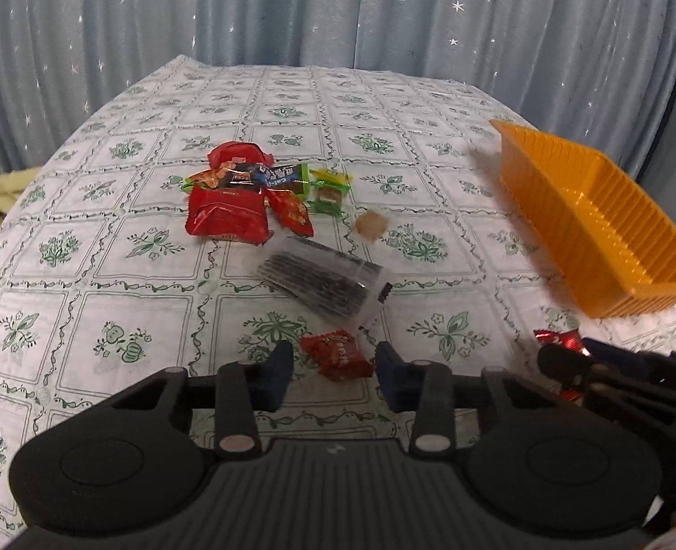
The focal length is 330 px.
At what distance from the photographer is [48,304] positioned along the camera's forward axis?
17.3 cm

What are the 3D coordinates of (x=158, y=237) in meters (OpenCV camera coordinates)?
(-0.138, -0.028, 0.231)

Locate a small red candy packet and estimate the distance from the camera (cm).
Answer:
(337, 354), 17.5 cm

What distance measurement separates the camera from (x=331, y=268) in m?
0.199

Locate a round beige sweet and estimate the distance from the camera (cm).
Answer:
(371, 225), 25.5 cm

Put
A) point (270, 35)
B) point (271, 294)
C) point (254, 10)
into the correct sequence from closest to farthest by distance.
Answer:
point (271, 294) → point (254, 10) → point (270, 35)

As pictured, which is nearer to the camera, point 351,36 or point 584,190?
point 584,190

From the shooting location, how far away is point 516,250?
0.870 feet

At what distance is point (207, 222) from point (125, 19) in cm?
77.2

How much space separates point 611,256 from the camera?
11.15 inches

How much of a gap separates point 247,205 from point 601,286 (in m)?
0.263

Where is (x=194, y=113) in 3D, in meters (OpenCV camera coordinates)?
(-0.197, -0.221, 0.392)

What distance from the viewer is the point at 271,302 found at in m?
0.203

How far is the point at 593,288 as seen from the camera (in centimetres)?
19.7

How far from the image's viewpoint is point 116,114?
15.81 inches

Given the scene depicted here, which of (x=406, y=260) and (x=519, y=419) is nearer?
(x=519, y=419)

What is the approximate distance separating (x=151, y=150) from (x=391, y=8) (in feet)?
2.246

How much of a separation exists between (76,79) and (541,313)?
103.9cm

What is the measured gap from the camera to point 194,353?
0.172 meters
